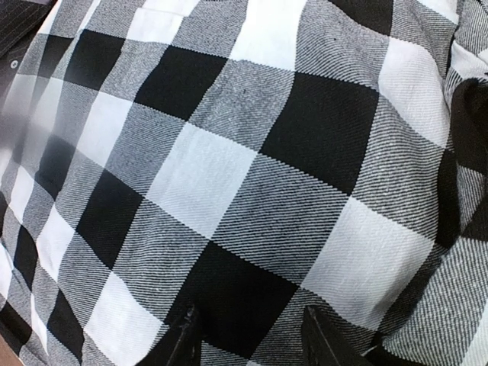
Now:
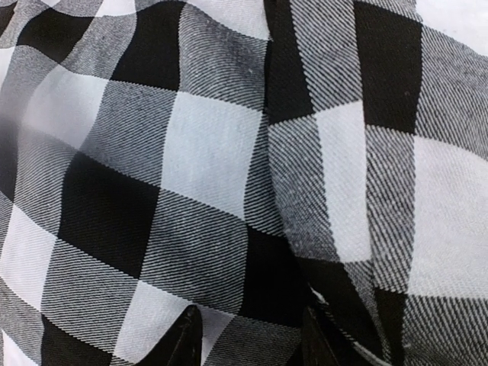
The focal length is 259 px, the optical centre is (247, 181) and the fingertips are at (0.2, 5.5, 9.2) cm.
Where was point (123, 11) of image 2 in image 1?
[272, 62]
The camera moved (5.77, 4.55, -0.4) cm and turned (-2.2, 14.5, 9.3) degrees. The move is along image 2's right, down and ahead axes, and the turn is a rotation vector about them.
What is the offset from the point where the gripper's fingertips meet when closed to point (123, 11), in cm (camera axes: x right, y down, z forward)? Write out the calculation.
Same point in image 1: (272, 62)
Lens distortion: too large to triangulate
Depth ≈ 11.0 cm
Right of the camera ≈ -6.8 cm
Down from the camera ≈ -9.4 cm
Offset = (right, down, depth) − fingertips = (-6.8, -9.4, 11.0) − (0.2, 5.5, 9.2) = (-7.0, -14.9, 1.8) cm
Between the fingers? no
